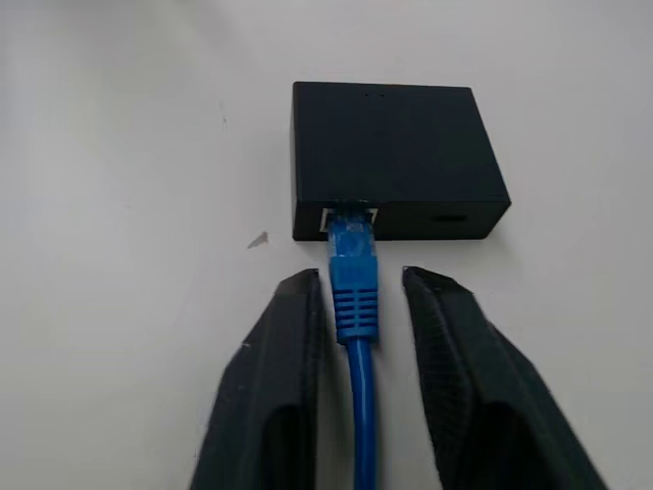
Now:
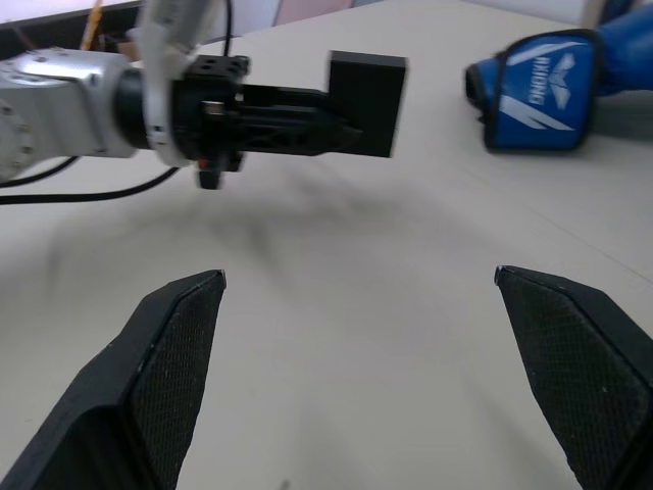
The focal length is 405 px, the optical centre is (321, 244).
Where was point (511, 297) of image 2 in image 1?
on the gripper
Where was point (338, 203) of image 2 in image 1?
out of view
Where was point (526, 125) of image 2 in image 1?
out of view
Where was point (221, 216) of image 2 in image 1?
out of view
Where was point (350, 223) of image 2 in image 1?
out of view
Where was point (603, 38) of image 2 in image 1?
out of view
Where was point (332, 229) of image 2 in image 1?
out of view
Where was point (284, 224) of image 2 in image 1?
out of view
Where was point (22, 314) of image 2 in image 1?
out of view
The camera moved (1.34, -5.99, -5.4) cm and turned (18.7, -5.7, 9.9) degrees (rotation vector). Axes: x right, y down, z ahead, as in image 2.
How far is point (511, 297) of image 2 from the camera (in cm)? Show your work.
Match in image 1: it moves with the camera, so can't triangulate
Depth by eye ≈ 9.8 cm
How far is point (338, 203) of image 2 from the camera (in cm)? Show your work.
Match in image 1: out of view, so can't triangulate
Depth by eye ≈ 30.6 cm
